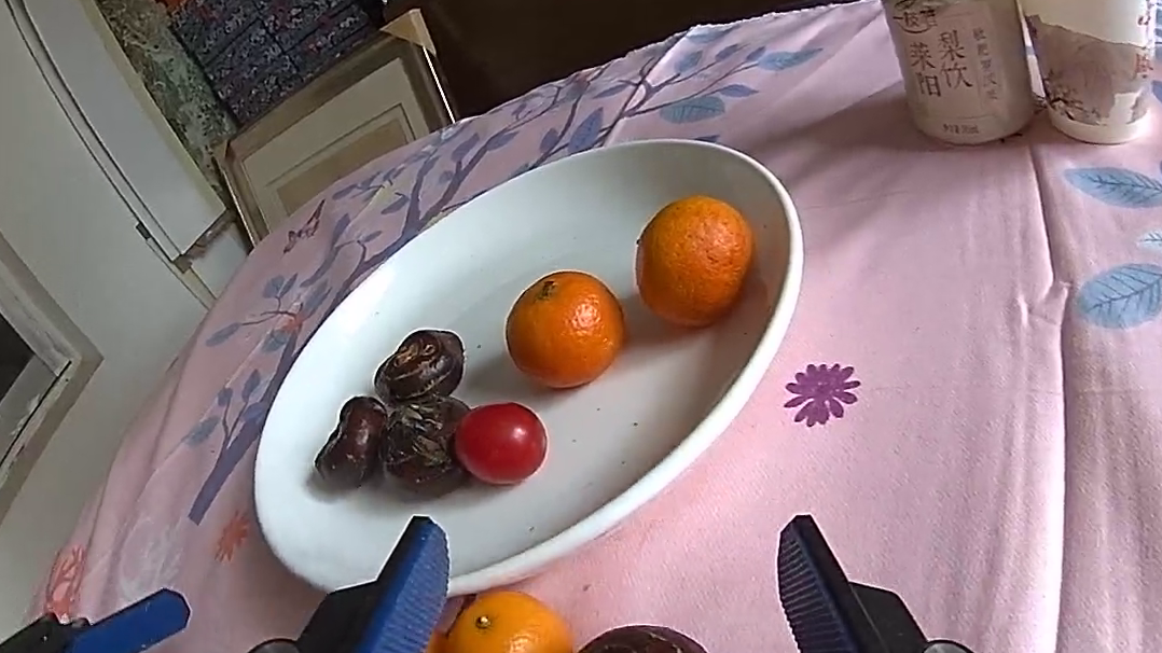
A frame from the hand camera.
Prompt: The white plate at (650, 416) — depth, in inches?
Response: It's about 9.1 in away.

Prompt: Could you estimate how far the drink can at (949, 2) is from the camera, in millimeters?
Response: Roughly 223 mm from the viewpoint.

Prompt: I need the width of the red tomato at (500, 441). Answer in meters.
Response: 0.033 m wide.

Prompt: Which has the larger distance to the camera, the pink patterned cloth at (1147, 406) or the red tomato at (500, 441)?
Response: Farther: the red tomato

